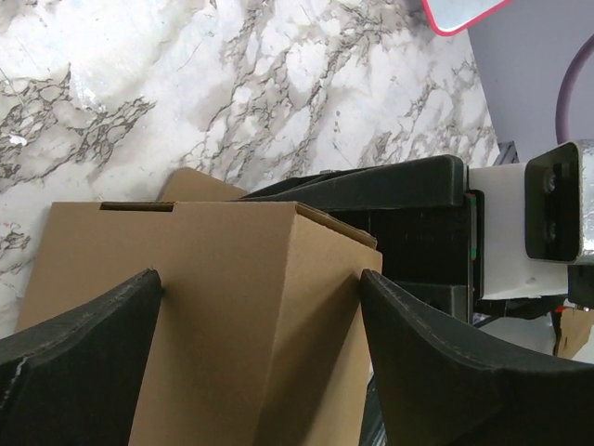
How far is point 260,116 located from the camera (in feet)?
1.163

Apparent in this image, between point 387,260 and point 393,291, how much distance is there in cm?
7.4

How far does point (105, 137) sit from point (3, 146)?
5.9 cm

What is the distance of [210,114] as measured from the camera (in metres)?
0.318

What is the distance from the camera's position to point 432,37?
0.575m

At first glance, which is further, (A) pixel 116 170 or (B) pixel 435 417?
(A) pixel 116 170

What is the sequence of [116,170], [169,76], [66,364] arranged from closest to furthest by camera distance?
[66,364] → [116,170] → [169,76]

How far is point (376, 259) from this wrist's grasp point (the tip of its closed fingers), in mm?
49

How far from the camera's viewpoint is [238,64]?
33.8 centimetres

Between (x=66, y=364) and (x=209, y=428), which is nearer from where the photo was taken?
(x=66, y=364)

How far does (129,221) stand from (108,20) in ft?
0.550

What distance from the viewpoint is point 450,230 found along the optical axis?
0.577 feet

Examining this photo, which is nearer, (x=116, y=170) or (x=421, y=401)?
(x=421, y=401)

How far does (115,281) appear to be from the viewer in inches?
6.67

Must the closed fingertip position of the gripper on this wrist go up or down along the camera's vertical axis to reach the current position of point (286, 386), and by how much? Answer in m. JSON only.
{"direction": "down", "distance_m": 0.029}

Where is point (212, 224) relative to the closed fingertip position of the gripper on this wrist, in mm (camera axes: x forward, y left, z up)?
(-5, 16, 20)

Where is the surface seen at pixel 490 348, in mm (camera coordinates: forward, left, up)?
(78, -37, -24)

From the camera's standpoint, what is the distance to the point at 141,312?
125mm

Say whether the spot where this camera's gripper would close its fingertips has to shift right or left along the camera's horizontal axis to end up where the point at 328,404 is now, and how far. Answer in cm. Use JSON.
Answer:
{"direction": "right", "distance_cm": 2.5}

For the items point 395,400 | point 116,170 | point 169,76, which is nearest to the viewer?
point 395,400

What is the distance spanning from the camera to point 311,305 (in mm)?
131

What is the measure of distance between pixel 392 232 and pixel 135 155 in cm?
18.5

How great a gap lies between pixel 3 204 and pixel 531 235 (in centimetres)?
26.9

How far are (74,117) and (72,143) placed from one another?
0.017m

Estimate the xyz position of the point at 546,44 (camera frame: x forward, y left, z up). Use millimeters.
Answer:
(633, -382, 275)

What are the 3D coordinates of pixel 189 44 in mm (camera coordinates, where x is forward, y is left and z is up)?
(304, 82, 137)

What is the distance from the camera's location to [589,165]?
0.136 m
